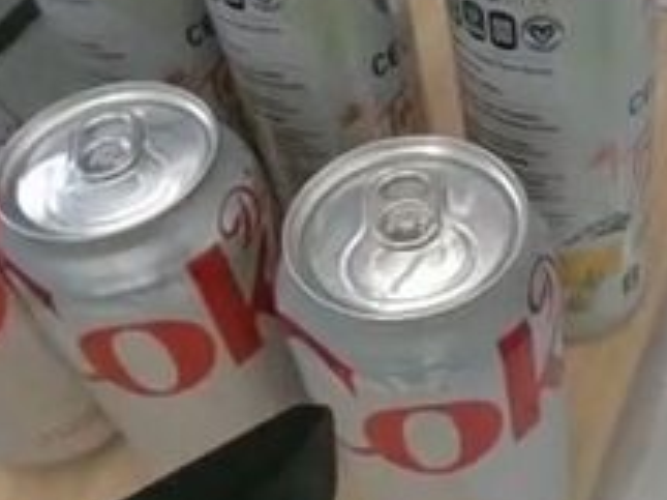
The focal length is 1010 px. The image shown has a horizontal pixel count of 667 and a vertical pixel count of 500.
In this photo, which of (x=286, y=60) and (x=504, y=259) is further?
(x=286, y=60)

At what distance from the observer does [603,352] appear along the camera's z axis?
13.15 inches

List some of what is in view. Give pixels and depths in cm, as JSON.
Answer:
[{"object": "Coke cans", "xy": [435, 340], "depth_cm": 21.1}]

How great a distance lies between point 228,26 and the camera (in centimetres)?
29.2

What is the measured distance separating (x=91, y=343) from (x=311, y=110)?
0.304 feet

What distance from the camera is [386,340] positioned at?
0.697 feet

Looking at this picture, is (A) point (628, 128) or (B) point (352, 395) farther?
(A) point (628, 128)

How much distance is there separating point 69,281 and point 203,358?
3.8 cm

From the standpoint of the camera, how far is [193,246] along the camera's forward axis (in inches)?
9.71

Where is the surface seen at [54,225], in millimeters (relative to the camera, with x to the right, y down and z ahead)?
(-62, -6, 249)

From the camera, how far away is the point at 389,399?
0.22m

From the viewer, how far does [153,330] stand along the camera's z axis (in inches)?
10.02

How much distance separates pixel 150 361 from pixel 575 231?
126 millimetres

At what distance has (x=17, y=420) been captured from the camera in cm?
32.3

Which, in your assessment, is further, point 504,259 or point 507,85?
point 507,85

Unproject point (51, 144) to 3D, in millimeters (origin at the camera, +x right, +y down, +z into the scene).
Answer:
(-67, -26, 266)

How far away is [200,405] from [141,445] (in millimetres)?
33

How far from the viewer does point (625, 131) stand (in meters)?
0.27
